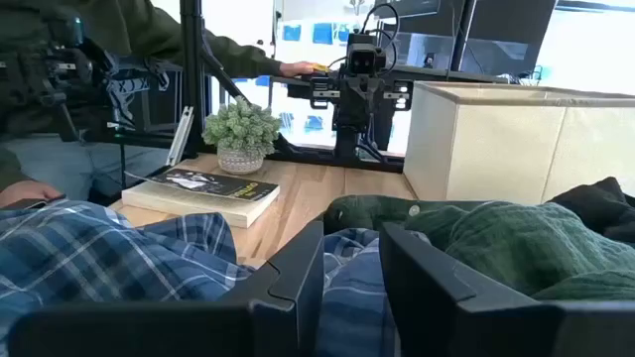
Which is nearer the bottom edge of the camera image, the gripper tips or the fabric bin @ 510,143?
The gripper tips

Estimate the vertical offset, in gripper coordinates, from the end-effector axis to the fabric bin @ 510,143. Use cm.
Down 3.8 centimeters

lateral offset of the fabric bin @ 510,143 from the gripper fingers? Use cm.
Right 21.8 centimeters

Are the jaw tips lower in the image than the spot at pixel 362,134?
Yes

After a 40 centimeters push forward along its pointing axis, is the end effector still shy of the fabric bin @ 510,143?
No

